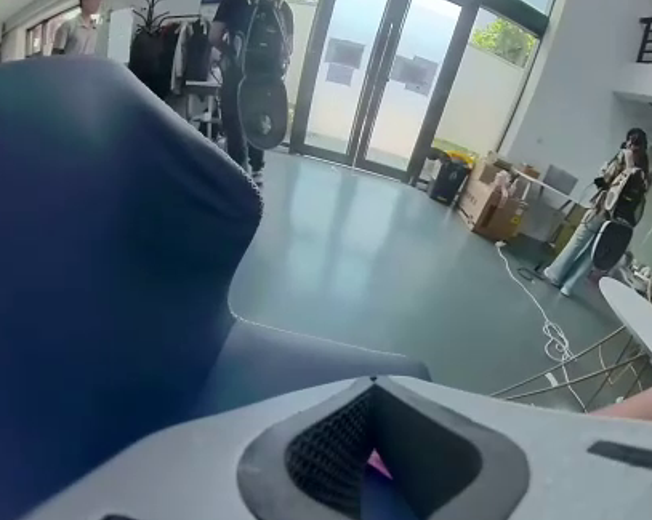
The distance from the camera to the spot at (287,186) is 2.18 m.
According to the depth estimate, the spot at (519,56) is 1.77 m from the camera.
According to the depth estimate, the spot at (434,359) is 0.94 m from the camera.
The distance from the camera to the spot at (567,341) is 1.06 m.
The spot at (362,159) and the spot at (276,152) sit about 1.13 m from each other.
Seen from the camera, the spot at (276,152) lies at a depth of 3.02 m.
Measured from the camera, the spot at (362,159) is 2.96 m away.
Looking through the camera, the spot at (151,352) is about 0.24 m away.
